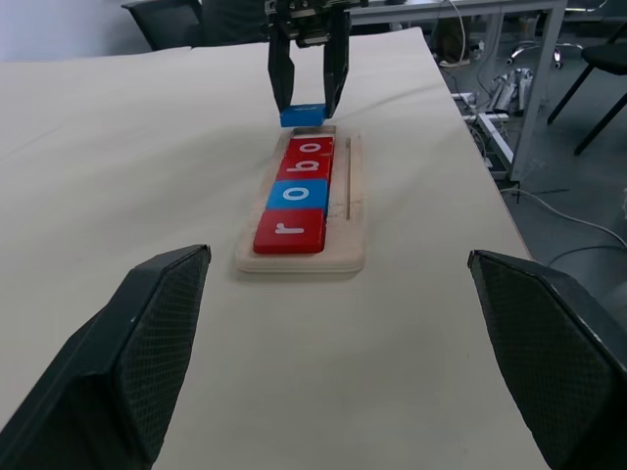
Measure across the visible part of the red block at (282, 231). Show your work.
Actual size ≈ 3.2 cm
Edge pixels: (256, 232), (324, 231)
Size in the image = √((324 − 256)² + (232 − 231)²) = 68 px
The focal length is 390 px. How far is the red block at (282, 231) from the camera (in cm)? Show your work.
Depth = focal length × actual size ÷ size in the image = 390 × 3.2 ÷ 68 = 18.4 cm
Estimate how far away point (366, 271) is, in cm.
17.6
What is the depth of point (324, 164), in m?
0.241
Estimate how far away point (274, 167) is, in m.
0.253
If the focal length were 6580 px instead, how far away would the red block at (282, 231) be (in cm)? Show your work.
Depth = focal length × actual size ÷ size in the image = 6580 × 3.2 ÷ 68 = 309.6 cm
